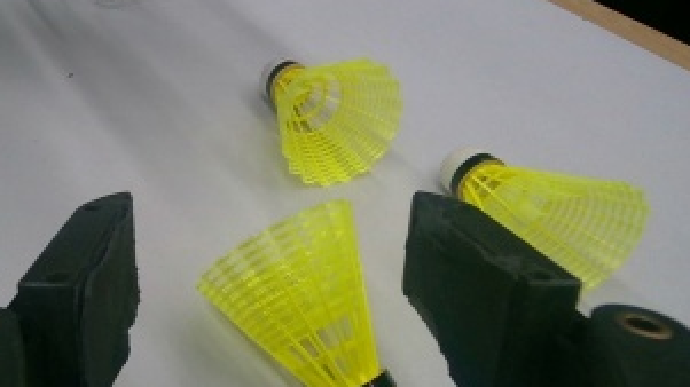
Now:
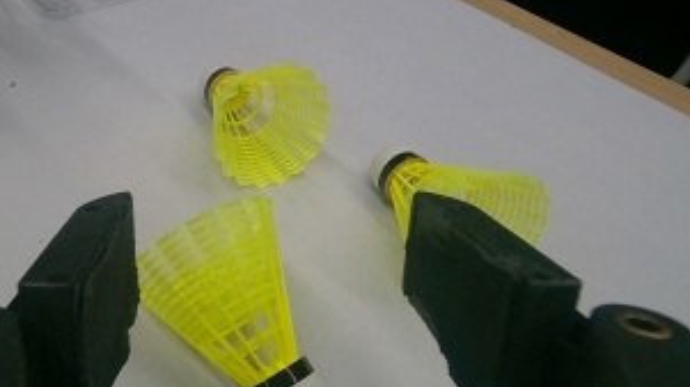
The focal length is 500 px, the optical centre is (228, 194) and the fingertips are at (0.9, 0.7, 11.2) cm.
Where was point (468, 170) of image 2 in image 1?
[554, 175]
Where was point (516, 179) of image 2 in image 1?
[612, 187]
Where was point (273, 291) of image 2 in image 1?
[355, 301]
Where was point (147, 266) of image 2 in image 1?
[227, 271]
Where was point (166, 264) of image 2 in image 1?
[247, 269]
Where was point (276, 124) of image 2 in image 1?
[340, 121]
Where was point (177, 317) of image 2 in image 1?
[255, 324]
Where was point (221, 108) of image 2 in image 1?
[287, 104]
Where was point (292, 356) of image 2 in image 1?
[374, 369]
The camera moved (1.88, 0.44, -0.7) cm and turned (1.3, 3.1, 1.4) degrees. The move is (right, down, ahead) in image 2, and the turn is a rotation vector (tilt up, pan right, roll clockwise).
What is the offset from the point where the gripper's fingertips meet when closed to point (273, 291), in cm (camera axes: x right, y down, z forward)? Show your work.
Match in image 1: (355, 301)
Lens distortion: small
Without the rotation = (355, 301) rotated by (-1.3, -3.1, -1.4) degrees = (330, 309)
Parallax in x = 330 − 273 = 57 px
Pixels from centre = 330 − 228 = 102 px
Depth = (focal length × move right − pixels from centre × move ahead) ÷ parallax = (500 × 1.88 − 102 × (-0.7)) ÷ 57 = (940 − (-71.4)) ÷ 57 = 1011.4 ÷ 57 = 17.7 cm
Right of the camera = (x − centre x) × depth ÷ focal length = (273 − 228) × 17.7 ÷ 500 = 1.6 cm
Down from the camera = (y − centre y) × depth ÷ focal length = (291 − 194) × 17.7 ÷ 500 = 3.4 cm
From the fingertips = (right, down, depth) − fingertips = (1.6, 3.4, 17.7) − (0.9, 0.7, 11.2) = (0.7, 2.7, 6.5) cm
Between the fingers? no
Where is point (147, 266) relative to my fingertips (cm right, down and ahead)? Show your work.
Match in image 1: (227, 271)
Lens distortion: small
Without the rotation = (227, 271) rotated by (-1.3, -3.1, -1.4) degrees = (202, 283)
Parallax in x = 202 − 147 = 55 px
Pixels from centre = 202 − 228 = -26 px
Depth = (focal length × move right − pixels from centre × move ahead) ÷ parallax = (500 × 1.88 − (-26) × (-0.7)) ÷ 55 = (940 − 18.2) ÷ 55 = 921.8 ÷ 55 = 16.8 cm
Right of the camera = (x − centre x) × depth ÷ focal length = (147 − 228) × 16.8 ÷ 500 = -2.7 cm
Down from the camera = (y − centre y) × depth ÷ focal length = (266 − 194) × 16.8 ÷ 500 = 2.4 cm
From the fingertips = (right, down, depth) − fingertips = (-2.7, 2.4, 16.8) − (0.9, 0.7, 11.2) = (-3.6, 1.7, 5.6) cm
Between the fingers? no
